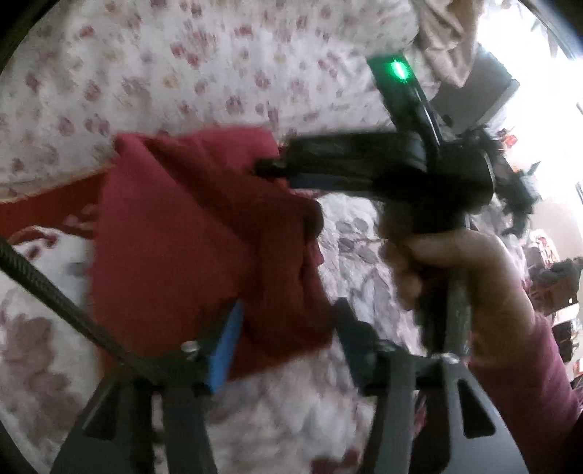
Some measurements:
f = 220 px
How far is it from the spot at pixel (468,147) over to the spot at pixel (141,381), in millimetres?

192 mm or so.

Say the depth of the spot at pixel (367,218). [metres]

The spot at pixel (367,218) sits about 0.329 m away.

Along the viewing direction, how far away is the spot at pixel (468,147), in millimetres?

About 87 mm.

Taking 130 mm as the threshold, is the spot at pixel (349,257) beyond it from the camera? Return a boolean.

true

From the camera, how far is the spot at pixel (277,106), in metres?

0.316 m from the camera.

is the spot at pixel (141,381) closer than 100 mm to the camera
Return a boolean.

true

